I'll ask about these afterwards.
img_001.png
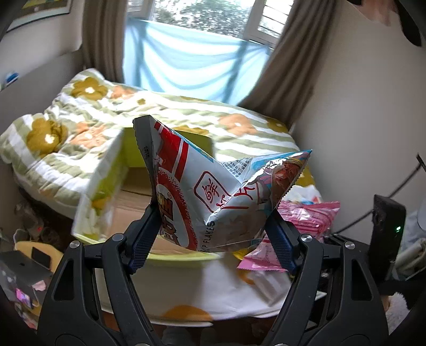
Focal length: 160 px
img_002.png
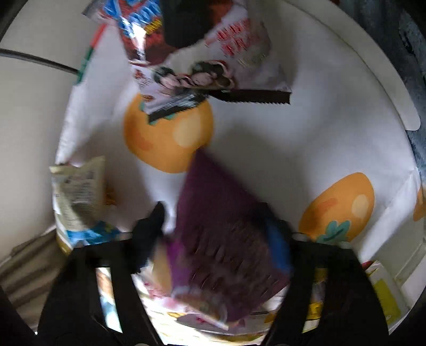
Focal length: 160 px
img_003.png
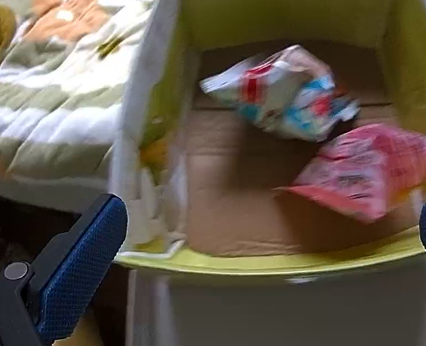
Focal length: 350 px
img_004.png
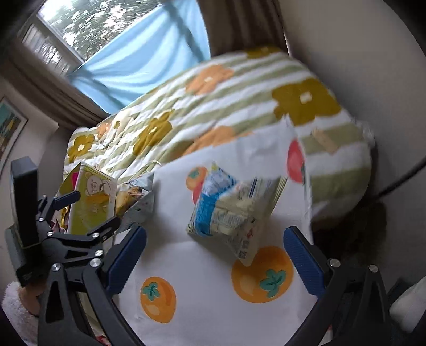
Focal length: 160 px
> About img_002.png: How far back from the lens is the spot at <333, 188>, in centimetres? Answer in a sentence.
The z-distance from the camera to the spot at <333, 188> is 12.8cm.
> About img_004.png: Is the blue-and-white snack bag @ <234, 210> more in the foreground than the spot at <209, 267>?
yes
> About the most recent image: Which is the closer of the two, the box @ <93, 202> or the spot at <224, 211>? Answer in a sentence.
Between the box @ <93, 202> and the spot at <224, 211>, the lens is nearest to the spot at <224, 211>.
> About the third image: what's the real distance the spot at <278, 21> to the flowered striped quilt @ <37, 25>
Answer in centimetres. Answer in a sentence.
From the spot at <278, 21> to the flowered striped quilt @ <37, 25> it is 64.6cm.
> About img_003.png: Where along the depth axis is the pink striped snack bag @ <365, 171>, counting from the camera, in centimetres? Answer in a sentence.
The distance from the camera to the pink striped snack bag @ <365, 171> comes out to 23.8cm.
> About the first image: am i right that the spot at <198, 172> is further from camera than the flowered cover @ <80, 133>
no
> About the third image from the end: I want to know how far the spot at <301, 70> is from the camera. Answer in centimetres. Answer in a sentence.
From the lens, the spot at <301, 70> is about 11.3cm away.
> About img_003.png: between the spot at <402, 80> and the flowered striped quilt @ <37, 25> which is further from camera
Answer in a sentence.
Out of the spot at <402, 80> and the flowered striped quilt @ <37, 25>, the one further from the camera is the flowered striped quilt @ <37, 25>.
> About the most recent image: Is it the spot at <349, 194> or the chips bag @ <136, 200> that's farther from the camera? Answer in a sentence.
Ranking the spot at <349, 194> and the chips bag @ <136, 200> by depth, the farther comes out as the spot at <349, 194>.
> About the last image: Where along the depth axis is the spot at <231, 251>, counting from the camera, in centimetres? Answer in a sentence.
The spot at <231, 251> appears at a camera distance of 22.1cm.
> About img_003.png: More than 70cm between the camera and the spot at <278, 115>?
no
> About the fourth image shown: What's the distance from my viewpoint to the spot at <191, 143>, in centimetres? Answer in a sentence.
The camera sees the spot at <191, 143> at a depth of 60.5cm.
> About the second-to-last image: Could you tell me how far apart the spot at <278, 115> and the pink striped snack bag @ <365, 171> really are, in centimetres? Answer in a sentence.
The estimated distance from the pink striped snack bag @ <365, 171> to the spot at <278, 115> is 9.9cm.
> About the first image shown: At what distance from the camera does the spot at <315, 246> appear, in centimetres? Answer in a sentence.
The distance from the camera to the spot at <315, 246> is 6.2cm.
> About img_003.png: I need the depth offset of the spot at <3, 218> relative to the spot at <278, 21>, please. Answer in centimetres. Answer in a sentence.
Behind the spot at <278, 21>, at a greater camera distance, sits the spot at <3, 218>, by 74.8cm.
